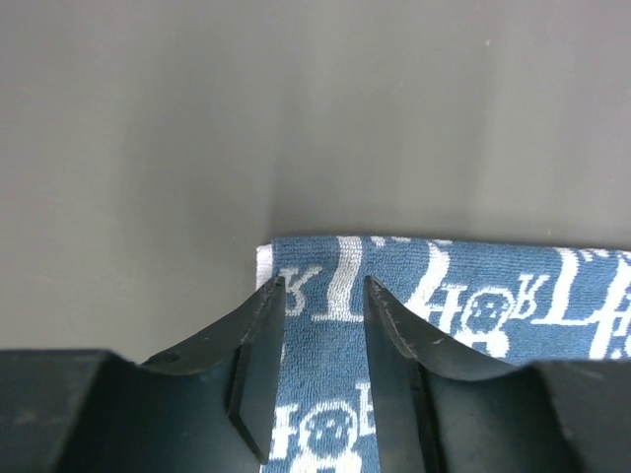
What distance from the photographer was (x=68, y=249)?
139 mm

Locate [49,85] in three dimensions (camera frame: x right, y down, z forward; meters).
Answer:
(-0.093, -0.052, 0.130)

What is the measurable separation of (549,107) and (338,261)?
0.131 m

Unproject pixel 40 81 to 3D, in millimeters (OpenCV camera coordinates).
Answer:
(-95, -53, 129)

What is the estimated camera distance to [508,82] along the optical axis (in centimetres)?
17.9

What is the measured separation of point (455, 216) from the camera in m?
0.181

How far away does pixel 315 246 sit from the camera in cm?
16.0

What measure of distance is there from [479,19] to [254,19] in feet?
0.330

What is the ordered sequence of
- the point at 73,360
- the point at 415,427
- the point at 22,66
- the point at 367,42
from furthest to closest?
the point at 367,42
the point at 22,66
the point at 415,427
the point at 73,360

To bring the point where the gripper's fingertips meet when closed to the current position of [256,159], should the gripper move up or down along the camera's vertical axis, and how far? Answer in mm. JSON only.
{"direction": "up", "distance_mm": 50}

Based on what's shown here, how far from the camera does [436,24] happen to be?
165mm

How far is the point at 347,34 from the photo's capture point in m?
0.155

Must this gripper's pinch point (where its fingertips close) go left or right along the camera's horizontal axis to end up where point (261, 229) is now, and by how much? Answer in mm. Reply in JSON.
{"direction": "left", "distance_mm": 25}

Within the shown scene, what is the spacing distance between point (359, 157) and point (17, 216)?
5.09 inches

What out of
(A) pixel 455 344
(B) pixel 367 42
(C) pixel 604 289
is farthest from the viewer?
(C) pixel 604 289

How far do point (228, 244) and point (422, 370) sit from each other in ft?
0.351

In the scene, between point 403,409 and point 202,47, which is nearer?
point 403,409

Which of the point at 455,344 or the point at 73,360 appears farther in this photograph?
the point at 455,344

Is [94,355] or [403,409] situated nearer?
[94,355]

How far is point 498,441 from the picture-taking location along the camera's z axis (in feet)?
0.135

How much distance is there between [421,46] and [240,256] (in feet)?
0.388

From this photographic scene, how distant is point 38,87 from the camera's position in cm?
12.9

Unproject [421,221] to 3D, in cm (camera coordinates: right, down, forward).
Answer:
(4.6, -0.7, 17.7)

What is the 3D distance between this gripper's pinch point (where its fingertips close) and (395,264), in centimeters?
3.8

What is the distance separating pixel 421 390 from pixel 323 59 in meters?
0.135

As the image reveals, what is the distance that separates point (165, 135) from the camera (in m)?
0.142

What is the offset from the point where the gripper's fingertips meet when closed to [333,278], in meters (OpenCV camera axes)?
(0.005, -0.002, 0.014)
